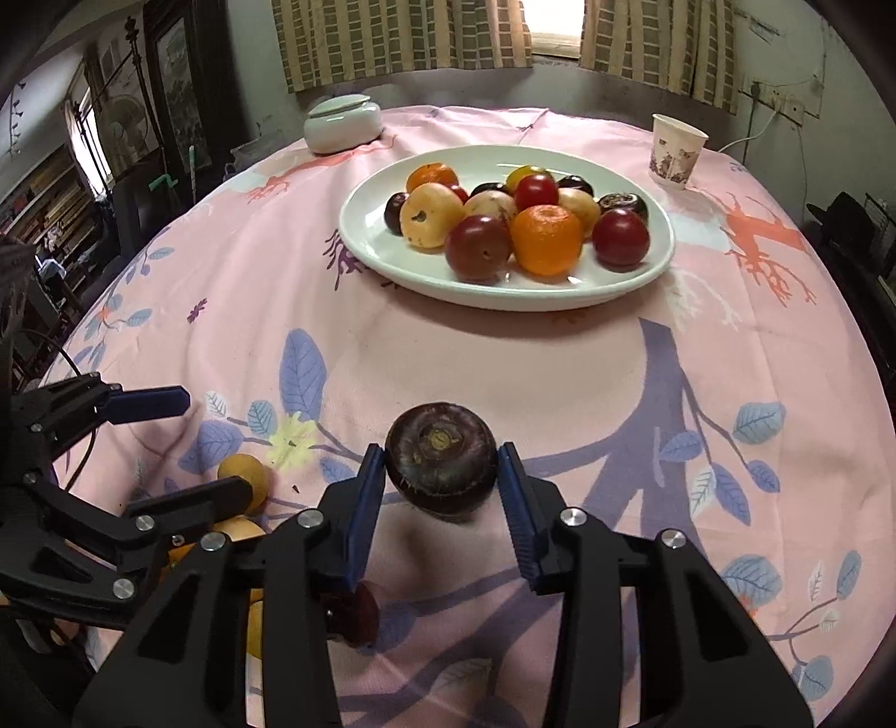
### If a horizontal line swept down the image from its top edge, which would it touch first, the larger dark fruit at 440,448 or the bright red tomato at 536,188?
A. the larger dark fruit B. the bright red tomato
B

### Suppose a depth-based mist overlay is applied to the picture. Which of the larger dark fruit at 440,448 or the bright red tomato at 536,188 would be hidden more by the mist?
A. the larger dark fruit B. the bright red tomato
B

